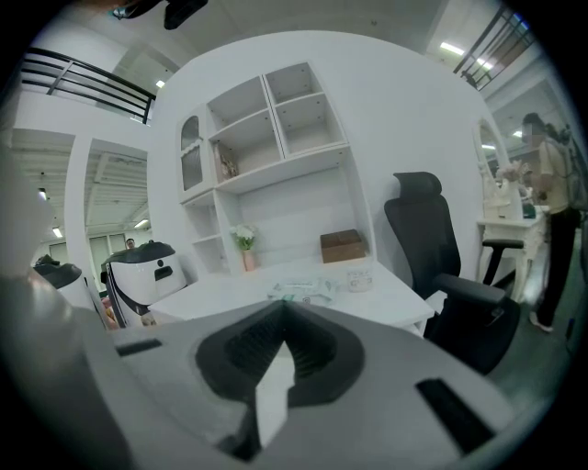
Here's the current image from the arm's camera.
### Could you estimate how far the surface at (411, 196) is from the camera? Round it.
Depth: 22 inches.

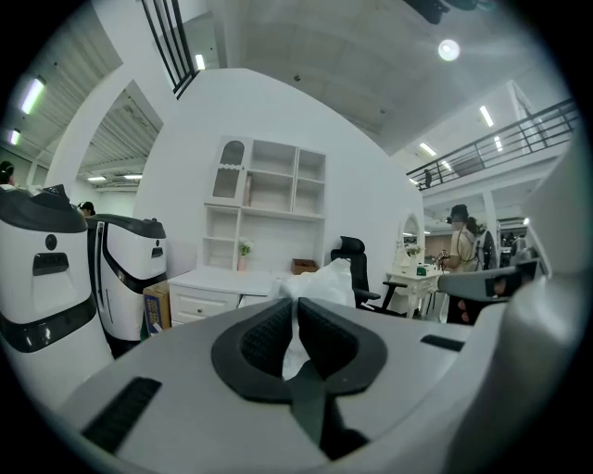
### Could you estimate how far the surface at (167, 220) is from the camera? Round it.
Depth: 40 inches.

